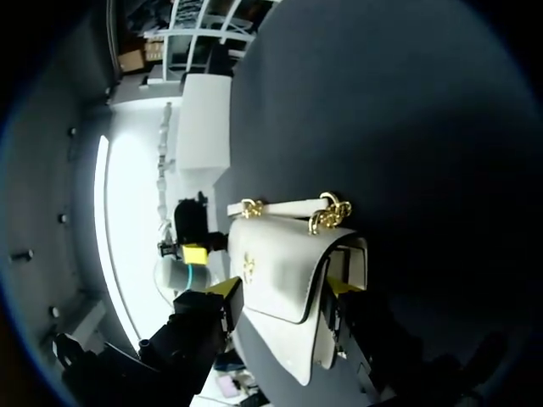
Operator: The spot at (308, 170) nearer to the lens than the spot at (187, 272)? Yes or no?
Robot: Yes
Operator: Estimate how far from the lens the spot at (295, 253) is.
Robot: 11.8 cm
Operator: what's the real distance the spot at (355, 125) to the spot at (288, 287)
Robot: 12.9 cm
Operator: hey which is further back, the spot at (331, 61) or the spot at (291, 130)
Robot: The spot at (291, 130)
